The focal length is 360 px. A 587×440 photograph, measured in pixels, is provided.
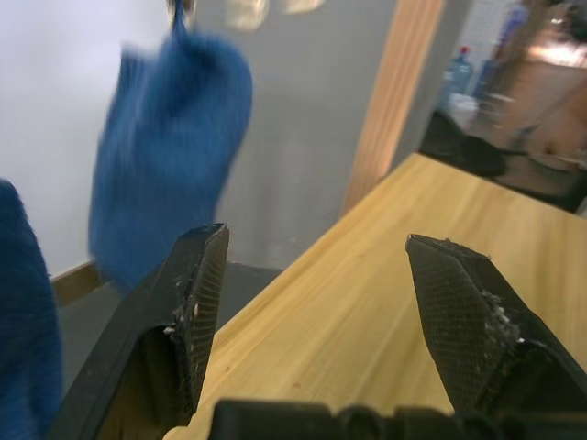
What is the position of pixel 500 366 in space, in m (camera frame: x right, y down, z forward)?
(0.037, 0.026, 0.063)

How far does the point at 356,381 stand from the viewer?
0.737 ft

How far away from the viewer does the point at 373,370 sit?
231 mm

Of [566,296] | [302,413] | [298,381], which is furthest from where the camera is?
[566,296]

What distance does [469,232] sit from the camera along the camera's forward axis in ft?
1.206

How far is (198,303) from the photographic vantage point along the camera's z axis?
0.069 m

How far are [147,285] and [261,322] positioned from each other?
19.1 cm

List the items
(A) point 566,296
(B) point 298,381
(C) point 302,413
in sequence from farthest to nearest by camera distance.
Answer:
(A) point 566,296
(B) point 298,381
(C) point 302,413

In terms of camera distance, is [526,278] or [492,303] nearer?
[492,303]

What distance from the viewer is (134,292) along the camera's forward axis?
0.222 ft

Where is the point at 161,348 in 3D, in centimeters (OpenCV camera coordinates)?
(-2.3, 2.2, 6.1)

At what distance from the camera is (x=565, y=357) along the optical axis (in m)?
0.060

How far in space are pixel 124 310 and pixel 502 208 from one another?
44.9 centimetres

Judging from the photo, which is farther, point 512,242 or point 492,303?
point 512,242

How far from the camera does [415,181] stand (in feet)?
1.454

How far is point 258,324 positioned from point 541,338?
0.206 meters

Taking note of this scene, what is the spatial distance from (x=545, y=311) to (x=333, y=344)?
0.187 meters

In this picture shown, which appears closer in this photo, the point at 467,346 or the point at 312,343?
the point at 467,346

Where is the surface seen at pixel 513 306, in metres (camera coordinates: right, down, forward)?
(0.041, 0.016, 0.067)

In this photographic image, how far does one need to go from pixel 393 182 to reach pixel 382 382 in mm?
258

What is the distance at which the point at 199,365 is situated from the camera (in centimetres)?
7.2

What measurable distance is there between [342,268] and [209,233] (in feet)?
0.729

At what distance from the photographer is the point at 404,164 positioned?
47.7 centimetres
